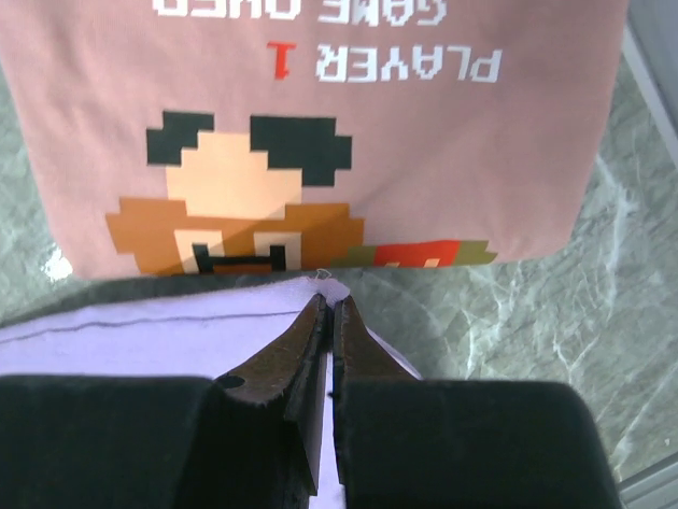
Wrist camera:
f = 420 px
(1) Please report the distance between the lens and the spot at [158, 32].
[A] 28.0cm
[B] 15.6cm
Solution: B
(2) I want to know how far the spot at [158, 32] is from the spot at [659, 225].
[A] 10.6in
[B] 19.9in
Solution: A
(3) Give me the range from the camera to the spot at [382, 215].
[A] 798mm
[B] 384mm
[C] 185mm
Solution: C
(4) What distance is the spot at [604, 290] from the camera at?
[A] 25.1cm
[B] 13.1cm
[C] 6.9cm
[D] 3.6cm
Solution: A
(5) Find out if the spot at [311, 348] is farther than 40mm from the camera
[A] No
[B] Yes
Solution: B
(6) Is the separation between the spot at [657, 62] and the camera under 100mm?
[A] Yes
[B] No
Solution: B
